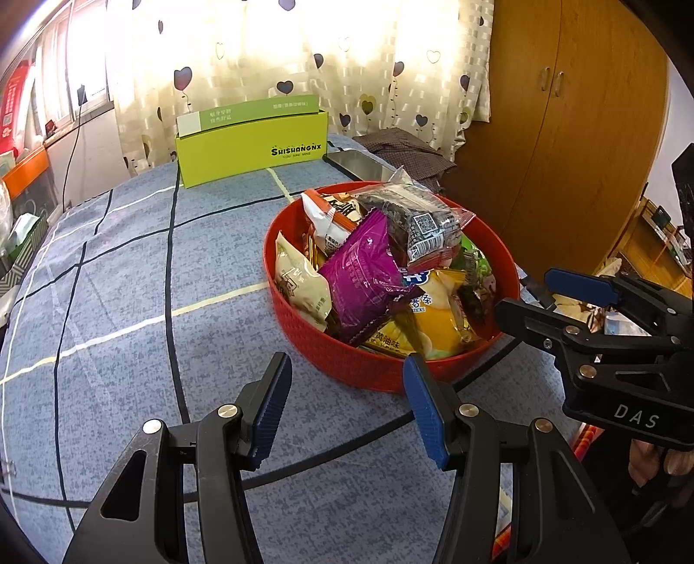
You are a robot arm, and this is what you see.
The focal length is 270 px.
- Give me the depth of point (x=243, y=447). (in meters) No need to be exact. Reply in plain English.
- Measured from the camera, point (x=243, y=447) is 0.06 m away.
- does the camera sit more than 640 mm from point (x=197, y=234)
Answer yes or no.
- no
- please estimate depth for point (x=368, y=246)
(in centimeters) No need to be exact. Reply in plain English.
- The distance from the camera to point (x=368, y=246) is 15 cm.
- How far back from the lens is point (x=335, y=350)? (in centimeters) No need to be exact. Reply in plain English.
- The estimated depth of point (x=335, y=350) from the camera is 15 cm.
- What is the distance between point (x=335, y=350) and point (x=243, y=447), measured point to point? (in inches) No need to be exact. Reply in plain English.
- A string stretched from point (x=335, y=350) to point (x=243, y=447) would measure 4 in.
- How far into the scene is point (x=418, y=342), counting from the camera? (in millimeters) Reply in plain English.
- The distance between the lens and point (x=418, y=342) is 158 mm.
